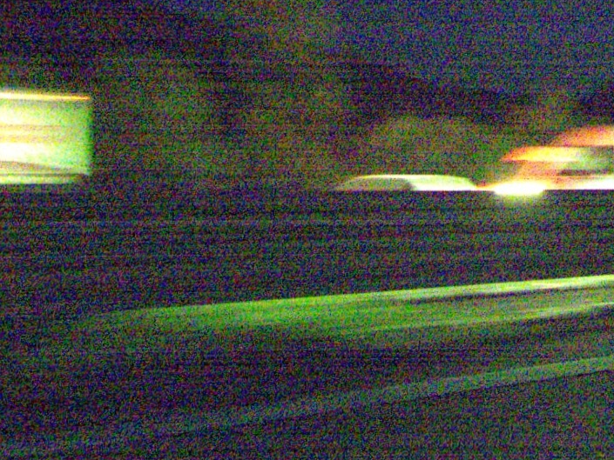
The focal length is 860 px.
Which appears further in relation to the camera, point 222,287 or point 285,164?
point 285,164

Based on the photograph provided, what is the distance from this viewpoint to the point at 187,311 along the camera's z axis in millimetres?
6200

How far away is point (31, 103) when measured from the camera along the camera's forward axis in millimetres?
17307

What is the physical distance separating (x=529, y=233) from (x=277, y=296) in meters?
2.34

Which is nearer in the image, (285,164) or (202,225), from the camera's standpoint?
(202,225)

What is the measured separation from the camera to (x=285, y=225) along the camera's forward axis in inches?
261

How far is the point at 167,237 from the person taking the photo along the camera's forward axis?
646cm

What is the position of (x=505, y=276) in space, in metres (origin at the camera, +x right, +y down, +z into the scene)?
(1.73, 0.39, 7.37)

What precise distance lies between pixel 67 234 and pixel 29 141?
1175 centimetres

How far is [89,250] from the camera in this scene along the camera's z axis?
6.16 meters

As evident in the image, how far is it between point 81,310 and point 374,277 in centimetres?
214

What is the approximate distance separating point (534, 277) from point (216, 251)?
9.21 ft

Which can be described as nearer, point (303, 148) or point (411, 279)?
point (411, 279)

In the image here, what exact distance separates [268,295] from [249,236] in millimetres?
444

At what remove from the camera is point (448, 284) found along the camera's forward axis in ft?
23.7

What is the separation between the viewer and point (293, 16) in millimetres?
35192

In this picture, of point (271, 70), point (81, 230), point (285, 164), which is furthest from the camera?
point (271, 70)

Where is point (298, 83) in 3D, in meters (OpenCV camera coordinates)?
(-0.29, -5.97, 36.58)

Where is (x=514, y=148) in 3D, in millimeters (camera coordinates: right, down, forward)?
(9174, -3443, 37120)

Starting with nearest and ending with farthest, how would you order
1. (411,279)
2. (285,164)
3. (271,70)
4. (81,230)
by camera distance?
(81,230)
(411,279)
(285,164)
(271,70)

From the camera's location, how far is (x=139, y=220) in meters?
6.29

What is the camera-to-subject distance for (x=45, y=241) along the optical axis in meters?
6.15

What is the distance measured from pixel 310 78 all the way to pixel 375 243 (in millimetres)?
29972
